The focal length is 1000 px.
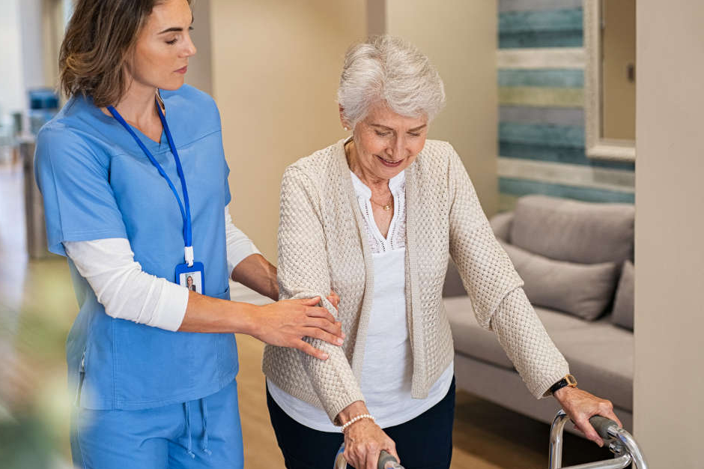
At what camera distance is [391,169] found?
5.87 ft

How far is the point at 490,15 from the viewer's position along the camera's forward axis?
17.6 feet

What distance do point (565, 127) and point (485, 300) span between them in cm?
334

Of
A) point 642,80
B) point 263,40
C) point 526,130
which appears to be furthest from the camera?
point 263,40

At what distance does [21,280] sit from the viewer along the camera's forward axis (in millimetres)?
7223

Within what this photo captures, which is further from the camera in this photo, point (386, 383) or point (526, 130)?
point (526, 130)

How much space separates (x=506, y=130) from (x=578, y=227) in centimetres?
122

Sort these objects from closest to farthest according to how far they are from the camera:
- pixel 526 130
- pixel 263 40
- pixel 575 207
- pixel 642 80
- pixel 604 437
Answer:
pixel 604 437 < pixel 642 80 < pixel 575 207 < pixel 526 130 < pixel 263 40

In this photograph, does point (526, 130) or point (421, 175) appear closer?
point (421, 175)

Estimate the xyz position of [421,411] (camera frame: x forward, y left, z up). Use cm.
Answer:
(192, -13, -34)

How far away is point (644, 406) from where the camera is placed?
7.91ft

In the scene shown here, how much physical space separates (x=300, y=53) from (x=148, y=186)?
16.1 feet

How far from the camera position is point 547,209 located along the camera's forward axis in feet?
15.1

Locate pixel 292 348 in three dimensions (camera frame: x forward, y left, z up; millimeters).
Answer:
(1780, 107, -203)

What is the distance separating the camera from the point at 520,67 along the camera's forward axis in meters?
5.28

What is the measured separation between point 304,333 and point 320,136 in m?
5.04

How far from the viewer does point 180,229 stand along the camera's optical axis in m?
1.71

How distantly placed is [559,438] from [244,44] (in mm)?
4803

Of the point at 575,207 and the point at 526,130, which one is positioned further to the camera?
the point at 526,130

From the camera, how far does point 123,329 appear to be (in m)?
1.71

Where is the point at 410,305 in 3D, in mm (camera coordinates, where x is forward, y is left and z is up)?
(1836, -108, -130)

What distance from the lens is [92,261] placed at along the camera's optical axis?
1.60 m

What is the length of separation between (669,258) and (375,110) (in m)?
0.92
